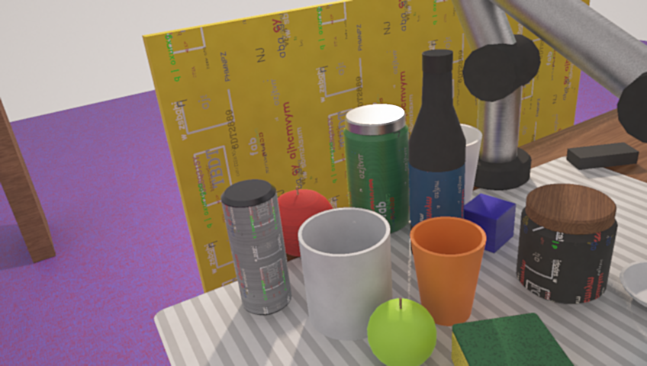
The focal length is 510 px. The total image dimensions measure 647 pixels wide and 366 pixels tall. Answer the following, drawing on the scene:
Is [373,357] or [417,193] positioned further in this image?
[417,193]

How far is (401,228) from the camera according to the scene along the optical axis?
2.110ft

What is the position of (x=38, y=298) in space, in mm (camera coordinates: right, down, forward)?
(-1085, 440, 1957)

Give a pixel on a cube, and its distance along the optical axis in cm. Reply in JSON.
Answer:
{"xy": [492, 219], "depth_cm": 57.0}

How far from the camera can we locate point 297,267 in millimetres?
599

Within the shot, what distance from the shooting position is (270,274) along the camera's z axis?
0.504 m

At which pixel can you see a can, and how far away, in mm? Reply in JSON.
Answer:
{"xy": [257, 245], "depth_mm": 487}

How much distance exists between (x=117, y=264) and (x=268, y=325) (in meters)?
1.800

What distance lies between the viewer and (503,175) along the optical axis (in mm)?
705

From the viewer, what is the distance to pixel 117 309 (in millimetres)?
1851

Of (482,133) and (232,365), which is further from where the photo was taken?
(482,133)

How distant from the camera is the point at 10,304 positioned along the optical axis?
193.9cm

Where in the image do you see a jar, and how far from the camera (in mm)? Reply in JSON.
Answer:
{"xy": [378, 162], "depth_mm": 594}

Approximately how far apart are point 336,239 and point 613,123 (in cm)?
63.7

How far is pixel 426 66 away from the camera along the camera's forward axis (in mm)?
501

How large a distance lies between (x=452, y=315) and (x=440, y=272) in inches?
2.15

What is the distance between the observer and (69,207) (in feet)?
8.689

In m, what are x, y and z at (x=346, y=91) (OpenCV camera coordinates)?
(0.041, -0.168, 0.946)

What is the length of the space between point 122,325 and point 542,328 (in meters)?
1.650

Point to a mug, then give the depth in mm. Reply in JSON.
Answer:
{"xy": [346, 276], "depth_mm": 452}

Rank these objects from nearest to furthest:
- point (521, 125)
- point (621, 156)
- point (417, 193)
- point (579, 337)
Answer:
point (579, 337) < point (417, 193) < point (621, 156) < point (521, 125)
